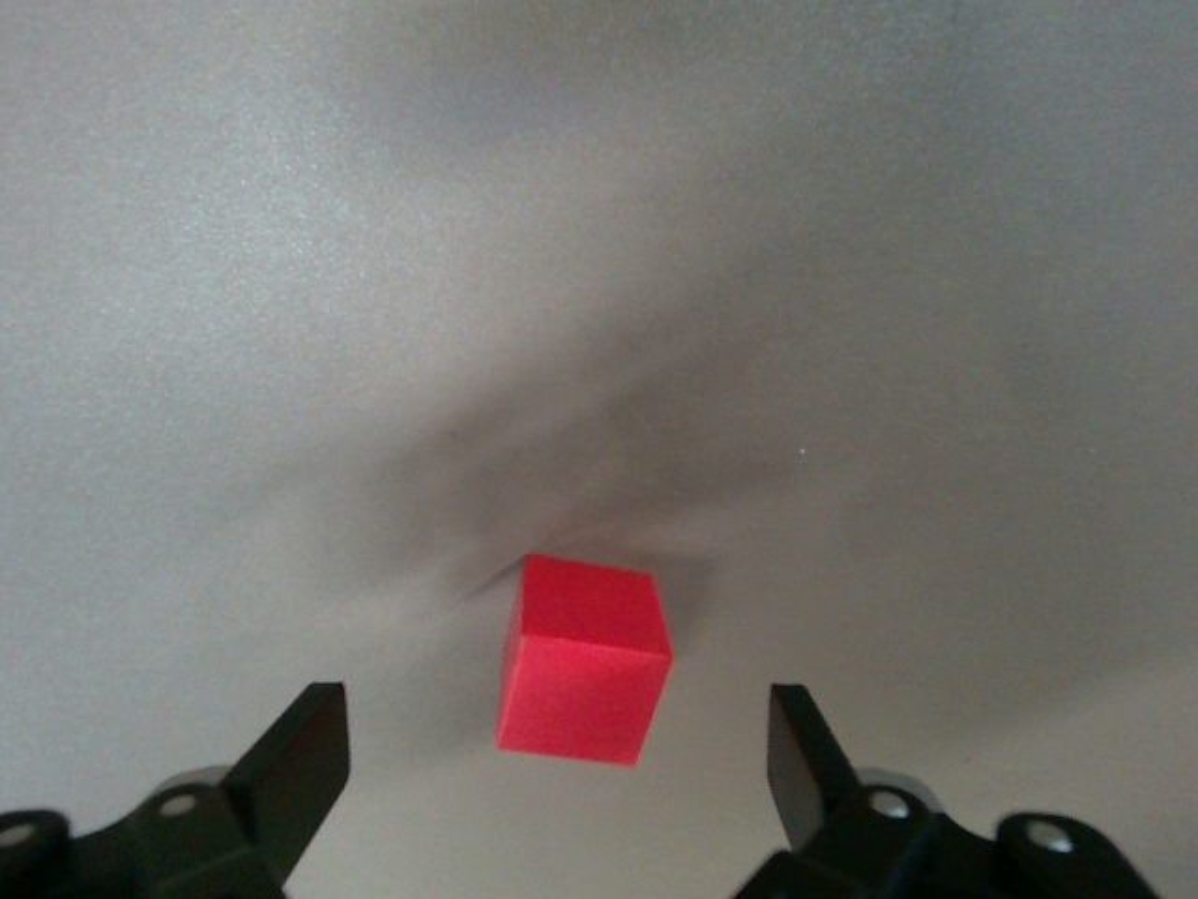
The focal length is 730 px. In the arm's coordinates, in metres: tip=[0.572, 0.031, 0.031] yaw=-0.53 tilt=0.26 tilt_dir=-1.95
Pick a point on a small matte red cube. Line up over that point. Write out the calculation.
Small matte red cube: at (588, 654)
Spot straight below the gripper: (559, 716)
Error right in the image: about 0.007 m
Error up in the image: about 0.017 m
Image right, in the arm's axes = (cos(yaw), sin(yaw)) = (cos(-0.53), sin(-0.53)) = (0.863, -0.506)
Image up, in the arm's axes = (-sin(yaw), cos(yaw)) = (0.506, 0.863)
Move = error right * image right + error up * image up = 0.007 * (0.863, -0.506) + 0.017 * (0.506, 0.863) = (0.015, 0.011) m
Goal = tip + move = (0.572, 0.031) + (0.015, 0.011) = (0.587, 0.042) m
Length of the move = sqrt(0.015^2 + 0.011^2) = 0.019 m
Lined up before moving (within 0.02 m)? 0.019 < 0.02, so yes
